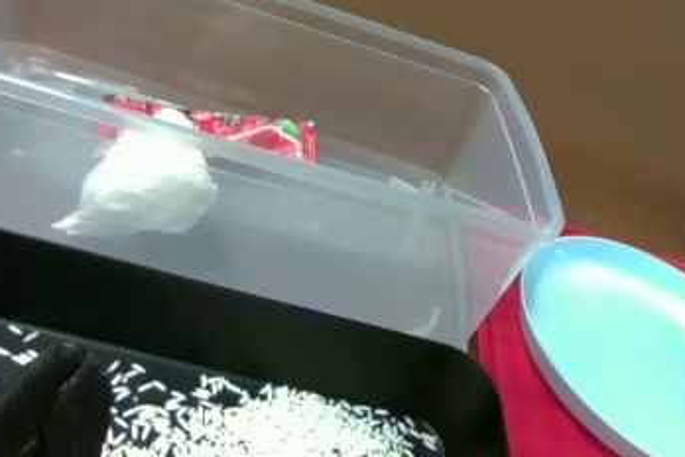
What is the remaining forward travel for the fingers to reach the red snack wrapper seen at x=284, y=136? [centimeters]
30.9 centimeters
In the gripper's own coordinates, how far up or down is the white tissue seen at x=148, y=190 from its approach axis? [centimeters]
5.5 centimeters down
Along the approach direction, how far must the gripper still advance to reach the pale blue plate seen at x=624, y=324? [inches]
9.7 inches
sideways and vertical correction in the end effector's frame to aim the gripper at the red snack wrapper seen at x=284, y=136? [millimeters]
86 millimeters to the left / 103 millimeters down
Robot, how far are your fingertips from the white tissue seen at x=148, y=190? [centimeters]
19.4 centimeters
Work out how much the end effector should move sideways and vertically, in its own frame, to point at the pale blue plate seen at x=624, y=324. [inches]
5.3 inches to the right / 8.1 inches down
